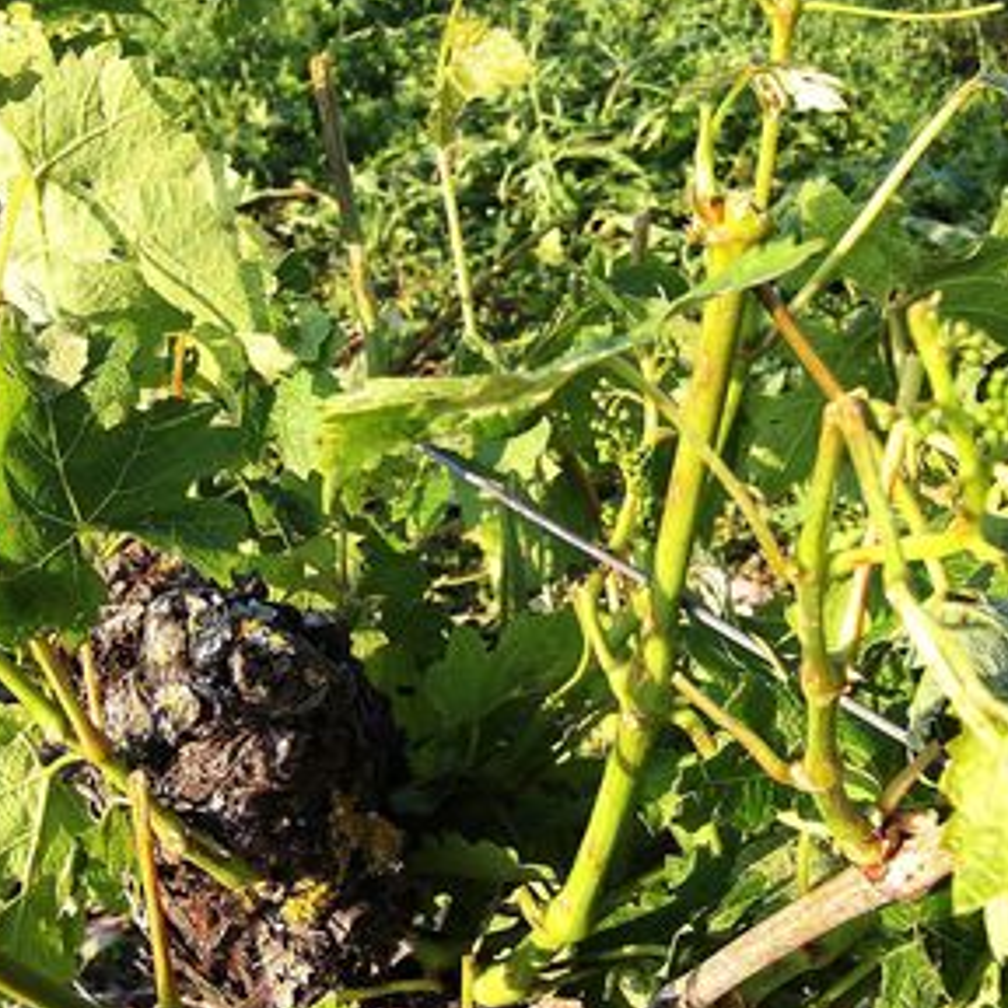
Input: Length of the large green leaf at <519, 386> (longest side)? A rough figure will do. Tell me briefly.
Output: close to 15 cm
